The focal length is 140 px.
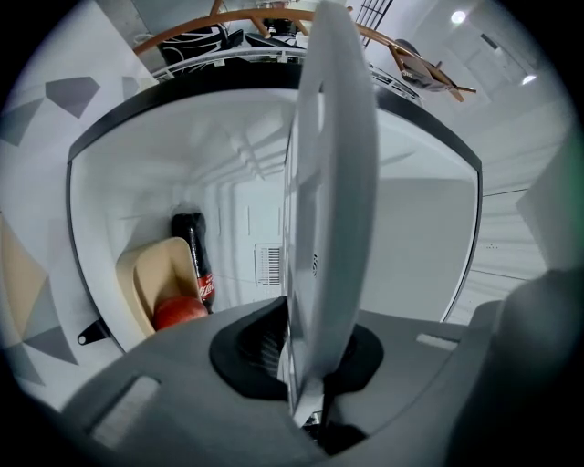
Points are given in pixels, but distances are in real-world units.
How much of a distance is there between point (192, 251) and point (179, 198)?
0.103 meters

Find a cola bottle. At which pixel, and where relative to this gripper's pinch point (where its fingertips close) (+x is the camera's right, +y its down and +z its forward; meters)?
[195, 260], offset (-0.176, -0.001, 0.103)

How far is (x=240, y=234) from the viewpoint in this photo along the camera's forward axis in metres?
0.262

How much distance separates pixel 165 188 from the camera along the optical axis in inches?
7.11

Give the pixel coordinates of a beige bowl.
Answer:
[146,278]

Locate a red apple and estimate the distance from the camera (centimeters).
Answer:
[177,313], 13.1 centimeters

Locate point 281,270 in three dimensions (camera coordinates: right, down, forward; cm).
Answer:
(-2.0, 8.5, 28.8)

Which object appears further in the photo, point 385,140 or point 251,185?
point 251,185

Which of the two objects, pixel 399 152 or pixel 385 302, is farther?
pixel 385 302

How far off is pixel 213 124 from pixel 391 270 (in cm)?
30.9

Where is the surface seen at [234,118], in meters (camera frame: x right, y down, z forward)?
(-0.041, -0.082, 0.079)

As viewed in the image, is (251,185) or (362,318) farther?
(251,185)

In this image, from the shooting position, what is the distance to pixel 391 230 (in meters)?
0.210

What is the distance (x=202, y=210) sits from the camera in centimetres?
23.9

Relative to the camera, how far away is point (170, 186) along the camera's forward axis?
0.188 metres

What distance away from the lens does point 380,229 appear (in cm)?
24.1

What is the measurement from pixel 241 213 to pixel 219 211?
0.044 m

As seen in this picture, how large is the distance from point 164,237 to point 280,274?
232mm

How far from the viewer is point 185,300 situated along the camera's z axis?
155 millimetres

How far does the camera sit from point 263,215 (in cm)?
26.0
